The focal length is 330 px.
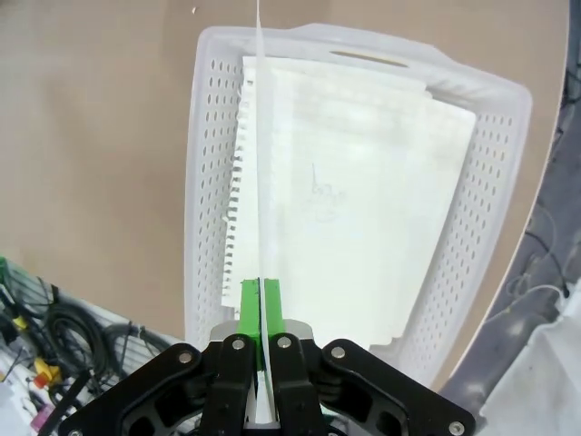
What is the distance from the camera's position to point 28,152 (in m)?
0.320

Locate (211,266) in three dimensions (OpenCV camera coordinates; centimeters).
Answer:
(-6.8, 3.5, 27.9)

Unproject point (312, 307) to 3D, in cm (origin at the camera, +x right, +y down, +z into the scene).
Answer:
(2.1, 7.8, 30.8)

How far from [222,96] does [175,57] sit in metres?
0.083

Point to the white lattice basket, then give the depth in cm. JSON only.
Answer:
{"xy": [210, 182], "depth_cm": 23.8}

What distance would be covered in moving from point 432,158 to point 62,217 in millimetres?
410

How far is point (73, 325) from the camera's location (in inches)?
23.87

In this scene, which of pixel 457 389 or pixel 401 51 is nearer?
pixel 401 51

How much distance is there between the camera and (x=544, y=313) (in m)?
1.139

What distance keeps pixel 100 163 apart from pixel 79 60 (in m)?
0.119

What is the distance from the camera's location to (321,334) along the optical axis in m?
0.317

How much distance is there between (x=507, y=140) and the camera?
17.6 centimetres

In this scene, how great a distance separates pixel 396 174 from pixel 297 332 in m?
0.179

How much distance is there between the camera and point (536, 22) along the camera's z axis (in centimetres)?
18.6

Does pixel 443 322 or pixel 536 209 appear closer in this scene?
pixel 443 322

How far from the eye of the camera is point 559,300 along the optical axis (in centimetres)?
107.9

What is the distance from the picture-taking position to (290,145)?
25.2cm

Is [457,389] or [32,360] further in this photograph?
[457,389]

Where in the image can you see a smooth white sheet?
(258, 135)
